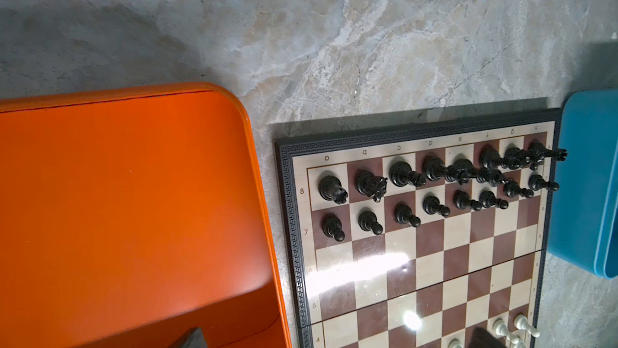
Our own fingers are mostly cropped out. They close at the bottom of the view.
the orange tray at <99, 207> lateral displacement from the gripper axis (inches; positive means right): -5.9
